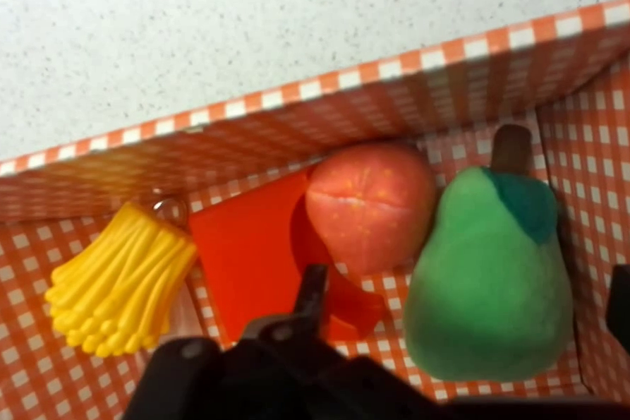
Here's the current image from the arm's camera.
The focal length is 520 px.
what length is the green plushy at (490, 294) roughly 3.1 inches
Which is the closer of the two, the red container at (249, 259) or the pink-red fruit at (370, 205)? the pink-red fruit
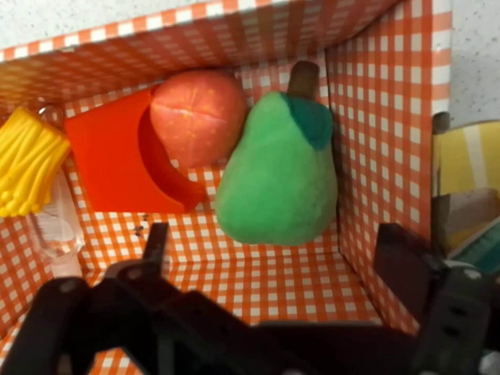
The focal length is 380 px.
Which is the closer of the two, the box at (380, 98) or the red toy fruit at (198, 117)? the box
